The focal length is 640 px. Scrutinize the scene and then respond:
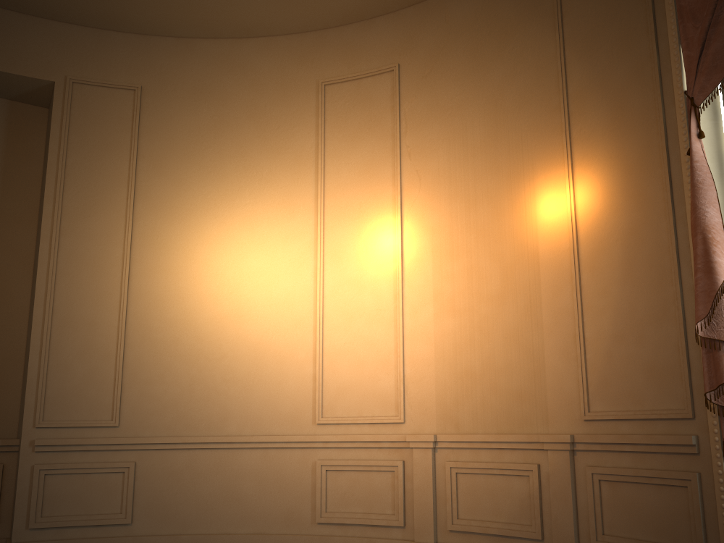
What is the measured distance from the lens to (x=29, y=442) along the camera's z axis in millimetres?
4766

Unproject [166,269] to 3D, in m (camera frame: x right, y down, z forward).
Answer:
(-1.56, -0.01, 5.25)

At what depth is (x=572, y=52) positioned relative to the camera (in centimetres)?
416

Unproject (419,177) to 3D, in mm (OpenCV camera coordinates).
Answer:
(438, -715, 4890)

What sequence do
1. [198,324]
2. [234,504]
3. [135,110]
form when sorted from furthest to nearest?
[135,110] → [198,324] → [234,504]

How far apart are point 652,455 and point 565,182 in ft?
5.71

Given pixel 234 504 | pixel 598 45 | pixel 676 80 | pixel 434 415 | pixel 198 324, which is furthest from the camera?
pixel 198 324

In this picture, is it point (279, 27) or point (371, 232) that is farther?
point (279, 27)

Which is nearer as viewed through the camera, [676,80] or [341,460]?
[676,80]

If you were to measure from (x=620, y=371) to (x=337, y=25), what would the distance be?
3691 mm

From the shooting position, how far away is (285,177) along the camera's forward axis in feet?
17.6

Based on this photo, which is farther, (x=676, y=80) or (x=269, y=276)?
(x=269, y=276)

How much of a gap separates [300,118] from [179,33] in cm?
131

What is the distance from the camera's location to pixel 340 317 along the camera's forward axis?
4946mm

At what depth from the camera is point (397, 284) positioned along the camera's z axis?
478cm

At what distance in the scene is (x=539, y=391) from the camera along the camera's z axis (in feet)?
13.0

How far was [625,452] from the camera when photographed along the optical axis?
3449mm

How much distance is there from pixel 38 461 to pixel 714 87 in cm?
501

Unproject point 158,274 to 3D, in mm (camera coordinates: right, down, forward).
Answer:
(-1622, 29, 5234)

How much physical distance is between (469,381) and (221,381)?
197 cm

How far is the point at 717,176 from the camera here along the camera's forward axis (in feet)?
11.1

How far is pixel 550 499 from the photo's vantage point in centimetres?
378

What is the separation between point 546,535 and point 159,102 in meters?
4.50
